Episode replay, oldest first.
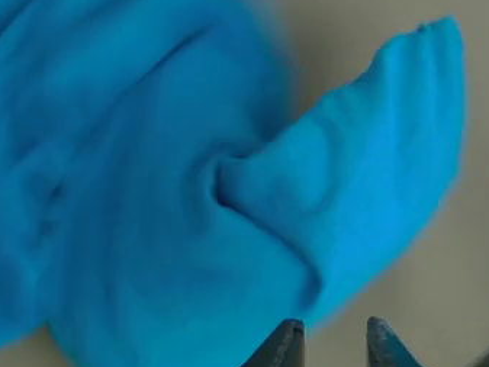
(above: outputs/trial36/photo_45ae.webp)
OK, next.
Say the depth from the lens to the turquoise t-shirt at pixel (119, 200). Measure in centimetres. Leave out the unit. 24.2
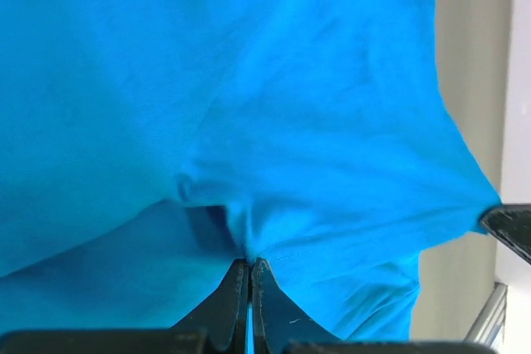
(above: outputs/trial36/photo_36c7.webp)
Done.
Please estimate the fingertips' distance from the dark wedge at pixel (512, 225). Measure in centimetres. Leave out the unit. 15.5
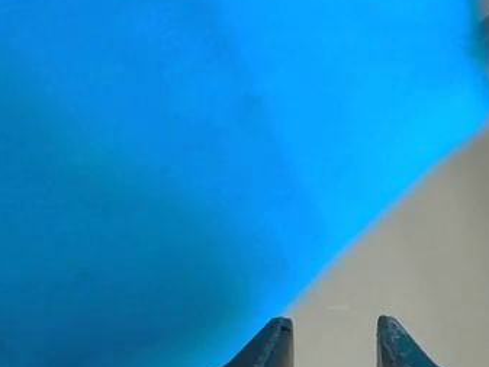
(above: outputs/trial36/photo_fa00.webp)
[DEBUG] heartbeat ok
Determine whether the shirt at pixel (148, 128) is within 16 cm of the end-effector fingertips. yes
